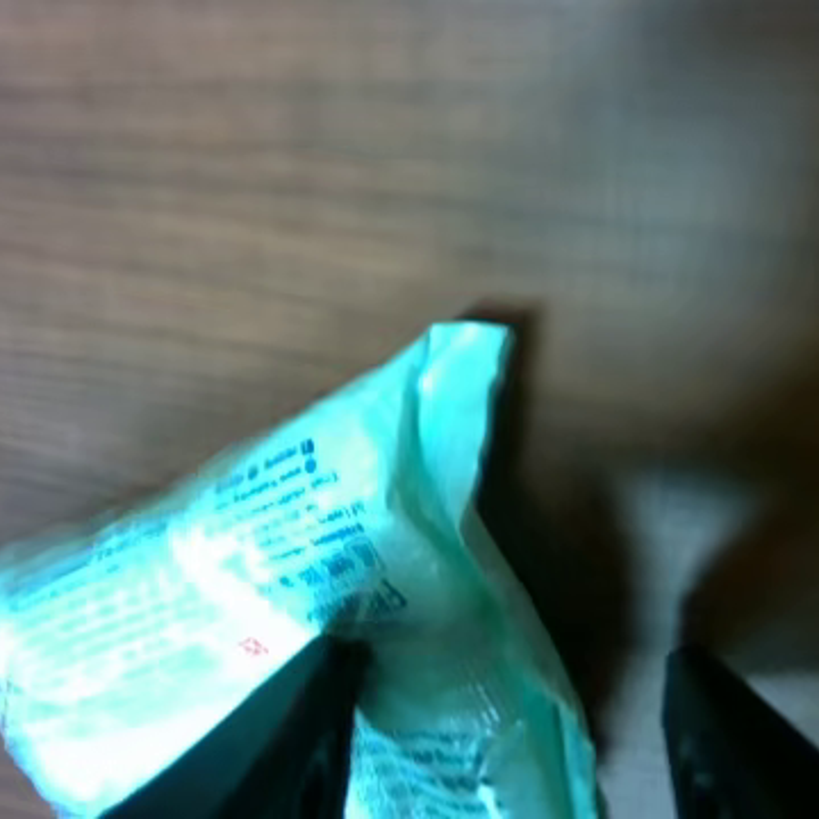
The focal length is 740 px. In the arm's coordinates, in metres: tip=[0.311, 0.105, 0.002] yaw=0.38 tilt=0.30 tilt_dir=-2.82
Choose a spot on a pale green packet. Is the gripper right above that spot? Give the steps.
Pale green packet: at (126, 622)
Where the gripper would land: (515, 677)
Gap right in the picture: about -0.059 m
Gap up in the picture: about -0.002 m
Picture right, in the arm's axes = (cos(yaw), sin(yaw)) = (cos(0.38), sin(0.38)) = (0.929, 0.371)
Picture up, in the arm's axes = (-sin(yaw), cos(yaw)) = (-0.371, 0.929)
Move = gap right * picture right + gap up * picture up = -0.059 * (0.929, 0.371) + (-0.002) * (-0.371, 0.929) = (-0.054, -0.024) m
Target = tip + move = (0.311, 0.105) + (-0.054, -0.024) = (0.257, 0.081) m
Distance to move = sqrt((-0.054)^2 + (-0.024)^2) = 0.059 m
Lined up (within 0.02 m)? 0.059 >= 0.02, so no
